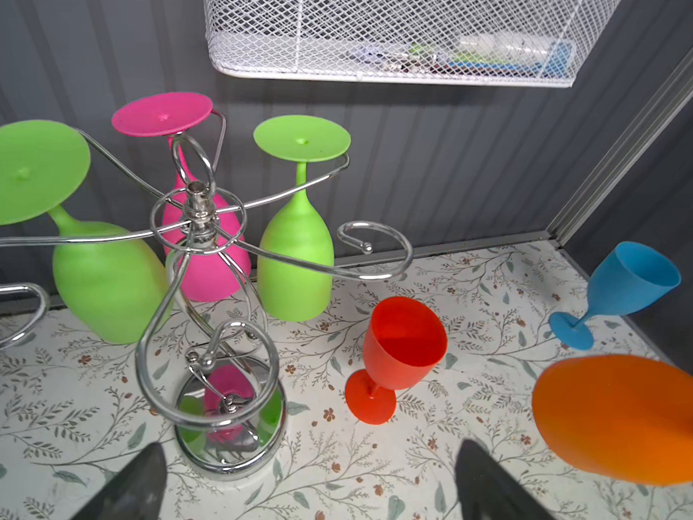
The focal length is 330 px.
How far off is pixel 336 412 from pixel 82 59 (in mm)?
490

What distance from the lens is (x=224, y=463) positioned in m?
0.37

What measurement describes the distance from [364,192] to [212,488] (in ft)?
1.51

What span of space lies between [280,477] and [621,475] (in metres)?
0.33

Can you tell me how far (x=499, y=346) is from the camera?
0.59 m

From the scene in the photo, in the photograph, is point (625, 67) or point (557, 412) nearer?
point (557, 412)

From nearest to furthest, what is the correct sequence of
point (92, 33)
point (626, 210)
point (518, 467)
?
point (92, 33) < point (518, 467) < point (626, 210)

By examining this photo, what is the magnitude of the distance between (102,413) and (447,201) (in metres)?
0.65

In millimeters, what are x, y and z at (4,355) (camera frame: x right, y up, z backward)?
(-469, -122, -405)

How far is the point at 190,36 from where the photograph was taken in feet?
1.14

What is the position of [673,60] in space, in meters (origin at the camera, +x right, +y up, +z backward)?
(0.529, 0.305, -0.623)

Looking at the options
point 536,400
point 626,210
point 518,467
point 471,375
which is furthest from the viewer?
point 626,210

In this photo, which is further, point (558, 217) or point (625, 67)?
point (558, 217)

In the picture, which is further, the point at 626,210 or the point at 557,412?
the point at 626,210

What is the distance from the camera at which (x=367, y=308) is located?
1.935 ft

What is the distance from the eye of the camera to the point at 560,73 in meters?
0.39

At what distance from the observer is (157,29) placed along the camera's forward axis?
33.1 cm

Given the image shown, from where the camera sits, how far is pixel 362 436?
17.64 inches

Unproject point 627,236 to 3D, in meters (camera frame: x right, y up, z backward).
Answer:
(0.568, 0.044, -0.759)

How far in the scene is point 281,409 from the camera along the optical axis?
1.404 feet

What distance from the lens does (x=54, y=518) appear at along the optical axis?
31.7 cm

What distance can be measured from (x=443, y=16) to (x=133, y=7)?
0.982 feet

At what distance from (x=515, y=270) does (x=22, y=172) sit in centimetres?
76.6
